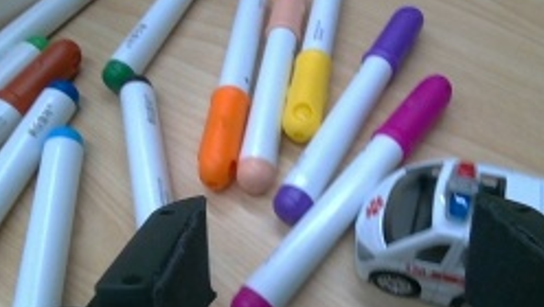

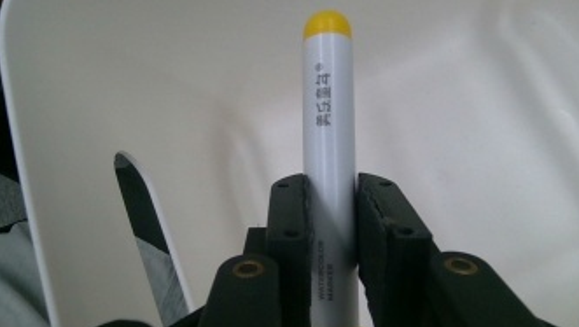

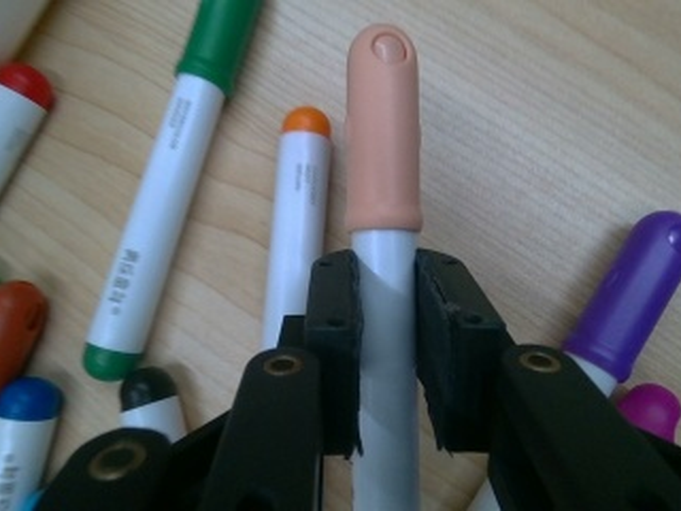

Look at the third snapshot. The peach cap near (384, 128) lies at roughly 9.4 centimeters from the camera.
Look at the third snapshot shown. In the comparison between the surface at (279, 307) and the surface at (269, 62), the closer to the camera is the surface at (279, 307).
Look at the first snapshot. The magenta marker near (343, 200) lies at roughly 17.2 centimeters from the camera.
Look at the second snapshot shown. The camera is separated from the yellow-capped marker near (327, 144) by 9.6 centimeters.
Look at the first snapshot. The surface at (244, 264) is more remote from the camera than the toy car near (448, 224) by 4.0 centimeters.
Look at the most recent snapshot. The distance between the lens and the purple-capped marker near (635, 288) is 11.4 centimeters.
